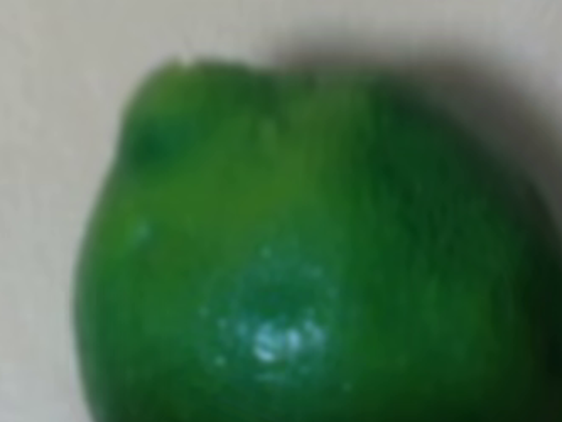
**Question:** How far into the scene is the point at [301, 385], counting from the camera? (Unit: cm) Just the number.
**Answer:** 10.0

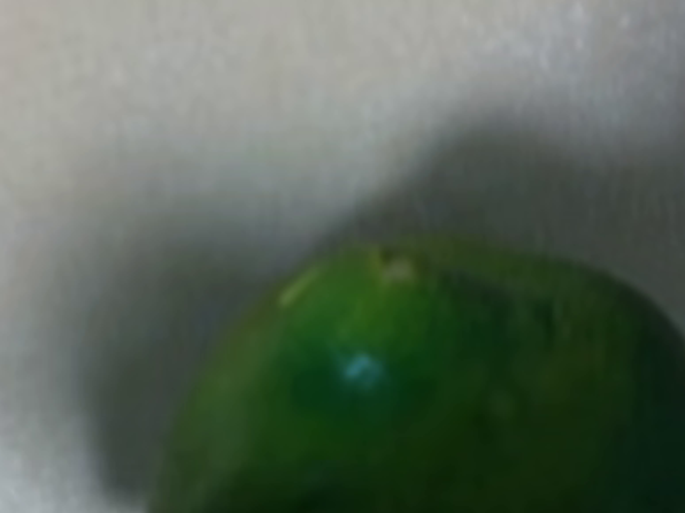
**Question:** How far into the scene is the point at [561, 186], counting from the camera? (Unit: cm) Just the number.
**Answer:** 12.4

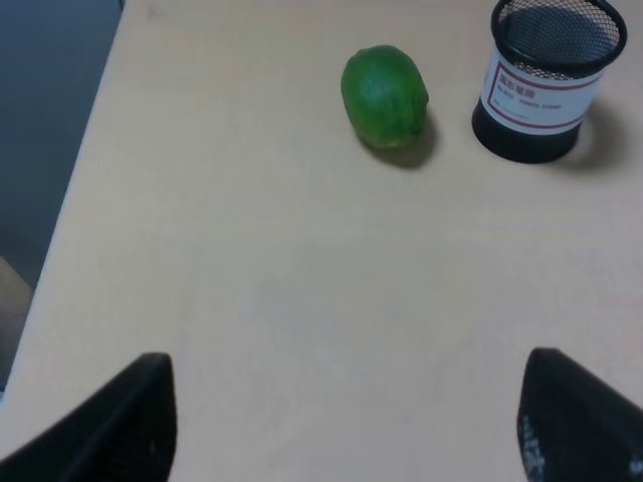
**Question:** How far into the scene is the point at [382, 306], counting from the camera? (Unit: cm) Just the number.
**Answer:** 39.2

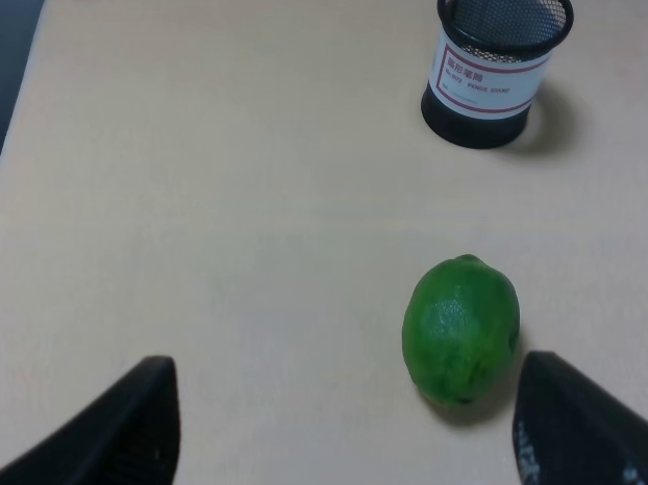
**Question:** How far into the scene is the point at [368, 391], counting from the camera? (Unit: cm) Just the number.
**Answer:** 35.4

